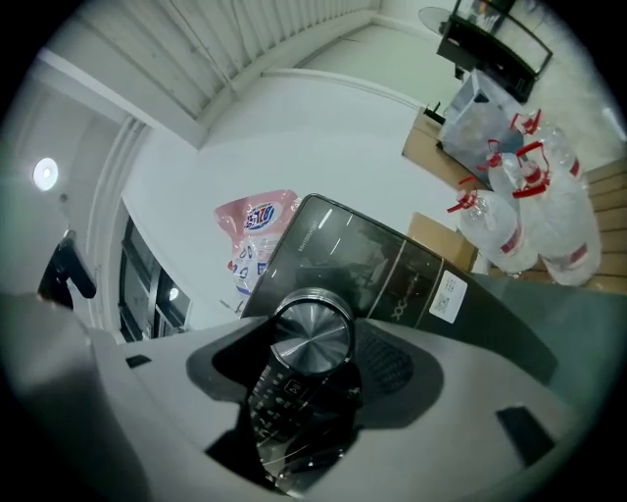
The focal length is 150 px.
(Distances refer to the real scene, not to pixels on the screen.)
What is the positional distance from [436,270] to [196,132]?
6.003 ft

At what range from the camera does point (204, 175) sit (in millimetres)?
1027

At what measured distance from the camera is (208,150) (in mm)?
1046

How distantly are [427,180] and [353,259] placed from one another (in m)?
1.08

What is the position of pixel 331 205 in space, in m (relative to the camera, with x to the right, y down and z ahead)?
(0.015, -0.036, 0.122)

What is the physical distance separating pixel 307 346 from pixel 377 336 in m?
0.05

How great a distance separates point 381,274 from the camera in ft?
0.35

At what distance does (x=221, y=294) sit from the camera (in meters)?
0.94

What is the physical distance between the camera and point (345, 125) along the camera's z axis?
885 millimetres

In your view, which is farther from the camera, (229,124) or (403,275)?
(229,124)

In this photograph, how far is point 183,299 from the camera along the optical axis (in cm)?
100.6

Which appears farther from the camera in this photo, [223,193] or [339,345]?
[223,193]

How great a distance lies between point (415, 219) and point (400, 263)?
0.88 metres

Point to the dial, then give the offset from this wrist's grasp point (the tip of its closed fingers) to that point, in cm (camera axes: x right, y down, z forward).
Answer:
(312,334), offset (0.5, 0.2, -2.0)

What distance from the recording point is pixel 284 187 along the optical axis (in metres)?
0.91

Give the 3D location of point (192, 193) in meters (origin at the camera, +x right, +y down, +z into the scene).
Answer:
(-1.071, -0.481, 1.035)

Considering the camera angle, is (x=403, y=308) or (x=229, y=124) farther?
(x=229, y=124)

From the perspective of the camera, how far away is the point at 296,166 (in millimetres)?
911
